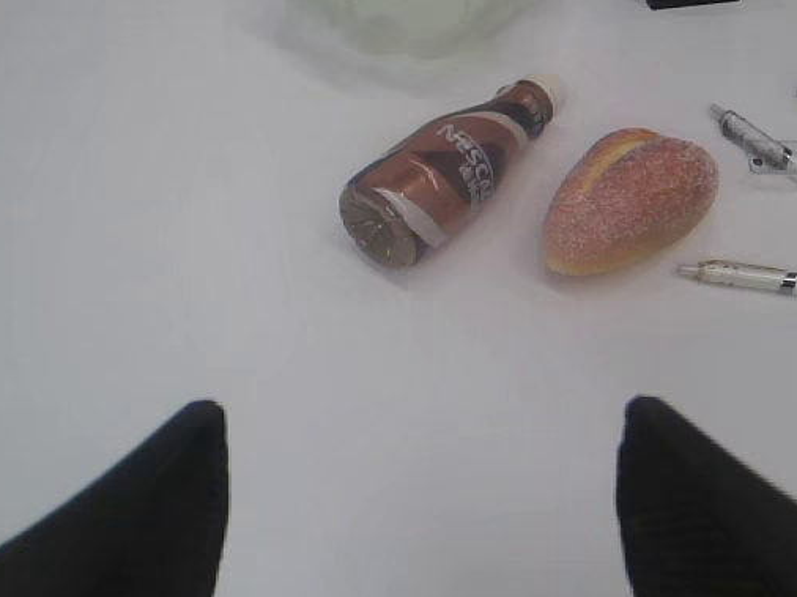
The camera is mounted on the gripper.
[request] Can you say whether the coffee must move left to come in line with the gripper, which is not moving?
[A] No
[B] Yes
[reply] B
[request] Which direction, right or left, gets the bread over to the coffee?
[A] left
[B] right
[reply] A
